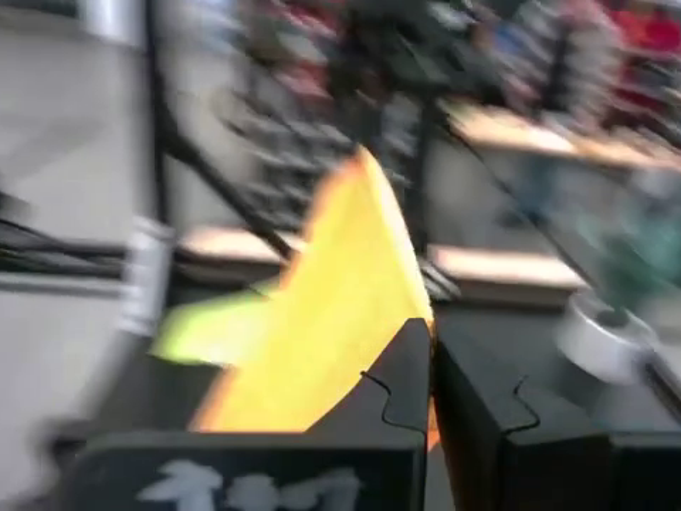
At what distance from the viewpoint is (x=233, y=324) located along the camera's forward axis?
0.621 meters

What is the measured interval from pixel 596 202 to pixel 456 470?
160.60 inches

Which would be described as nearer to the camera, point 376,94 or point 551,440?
point 551,440

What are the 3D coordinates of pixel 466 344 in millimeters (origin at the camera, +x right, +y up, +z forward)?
(24, -17, 86)

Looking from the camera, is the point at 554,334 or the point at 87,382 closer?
the point at 87,382

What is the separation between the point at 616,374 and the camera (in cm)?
62.5

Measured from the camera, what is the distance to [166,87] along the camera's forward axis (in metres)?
0.566

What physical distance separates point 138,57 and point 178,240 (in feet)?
0.801

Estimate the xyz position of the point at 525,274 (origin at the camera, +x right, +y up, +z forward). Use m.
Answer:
(0.346, -0.036, 0.830)

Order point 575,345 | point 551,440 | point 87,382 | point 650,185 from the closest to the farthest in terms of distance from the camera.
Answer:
point 551,440 < point 87,382 < point 575,345 < point 650,185

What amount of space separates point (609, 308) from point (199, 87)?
143.67 inches

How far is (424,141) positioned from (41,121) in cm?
376.0

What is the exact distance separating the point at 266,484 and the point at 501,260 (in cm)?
89.7

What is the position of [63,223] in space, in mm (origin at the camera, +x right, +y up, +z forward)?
(-1360, 157, 2396)

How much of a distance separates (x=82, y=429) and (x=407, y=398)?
50.9 cm

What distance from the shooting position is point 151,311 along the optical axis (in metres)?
0.638

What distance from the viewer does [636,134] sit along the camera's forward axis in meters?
2.343

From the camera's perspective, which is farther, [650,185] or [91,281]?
[650,185]

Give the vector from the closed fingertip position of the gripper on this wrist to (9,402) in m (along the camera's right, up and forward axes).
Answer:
(-0.357, -0.131, 0.391)

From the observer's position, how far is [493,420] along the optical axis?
0.061m

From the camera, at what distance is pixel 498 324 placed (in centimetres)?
70.6

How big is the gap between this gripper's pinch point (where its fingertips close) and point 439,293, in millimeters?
645

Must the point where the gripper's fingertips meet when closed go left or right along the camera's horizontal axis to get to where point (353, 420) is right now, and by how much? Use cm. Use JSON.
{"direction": "left", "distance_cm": 1.9}

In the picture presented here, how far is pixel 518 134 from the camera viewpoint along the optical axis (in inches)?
86.86

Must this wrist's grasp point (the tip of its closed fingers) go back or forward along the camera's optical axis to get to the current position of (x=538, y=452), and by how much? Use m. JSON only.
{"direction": "back", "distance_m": 0.060}

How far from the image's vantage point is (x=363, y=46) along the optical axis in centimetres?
30.6

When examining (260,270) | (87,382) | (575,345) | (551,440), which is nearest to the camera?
(551,440)
